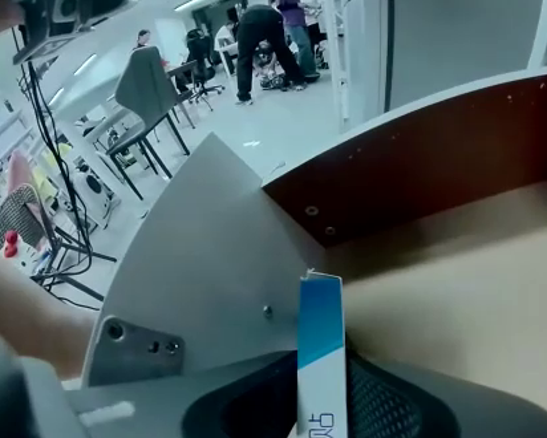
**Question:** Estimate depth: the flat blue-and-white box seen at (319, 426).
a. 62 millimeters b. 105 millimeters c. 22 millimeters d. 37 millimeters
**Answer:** a. 62 millimeters

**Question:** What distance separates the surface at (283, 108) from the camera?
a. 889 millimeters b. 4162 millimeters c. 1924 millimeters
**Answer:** c. 1924 millimeters

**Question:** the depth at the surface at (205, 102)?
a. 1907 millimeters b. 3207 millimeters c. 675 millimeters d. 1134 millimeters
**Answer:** b. 3207 millimeters

